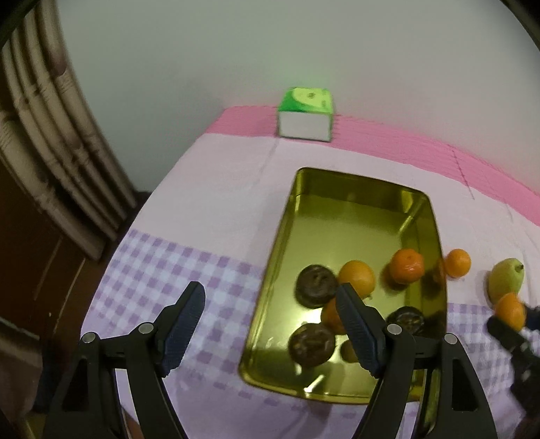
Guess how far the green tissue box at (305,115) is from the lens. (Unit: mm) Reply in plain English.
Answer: Along the camera's viewing axis, the green tissue box at (305,115) is 327 millimeters out.
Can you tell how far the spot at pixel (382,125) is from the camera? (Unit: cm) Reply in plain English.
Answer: Relative to the camera, the spot at pixel (382,125) sits at a depth of 39.7 centimeters.
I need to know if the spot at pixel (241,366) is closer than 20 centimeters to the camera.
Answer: Yes
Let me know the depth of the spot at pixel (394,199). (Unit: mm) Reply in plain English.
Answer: From the lens, the spot at pixel (394,199) is about 240 millimeters away.
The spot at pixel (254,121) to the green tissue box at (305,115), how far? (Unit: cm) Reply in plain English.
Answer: Straight-line distance, the spot at pixel (254,121) to the green tissue box at (305,115): 13.5 centimeters.
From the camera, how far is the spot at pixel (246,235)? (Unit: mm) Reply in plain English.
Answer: The spot at pixel (246,235) lies at roughly 250 millimeters from the camera.
